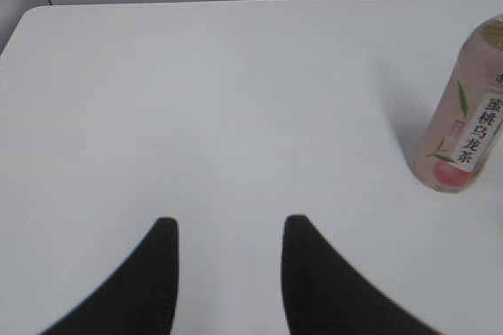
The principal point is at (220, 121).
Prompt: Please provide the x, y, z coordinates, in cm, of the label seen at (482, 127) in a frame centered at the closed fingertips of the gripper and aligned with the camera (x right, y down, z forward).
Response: (22.5, -3.0, 26.1)

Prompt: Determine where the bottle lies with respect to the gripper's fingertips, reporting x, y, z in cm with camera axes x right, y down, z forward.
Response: (21.3, -2.2, 27.3)

